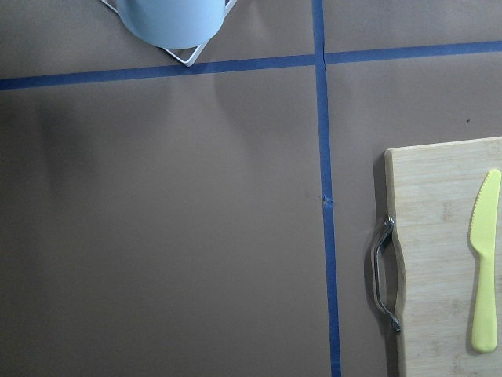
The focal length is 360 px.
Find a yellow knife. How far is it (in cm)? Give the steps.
Pixel: (486, 268)
Edge pixels: (481, 352), (485, 174)
Span in pixels = √((485 − 481)² + (352 − 174)²) = 178 px
True span ≈ 16.8 cm
Distance from the camera = focal length × true span / span in pixels = 360 × 16.8 / 178 = 34.0 cm
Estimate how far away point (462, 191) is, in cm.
33.5
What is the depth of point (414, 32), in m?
0.336
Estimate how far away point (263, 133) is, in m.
0.346
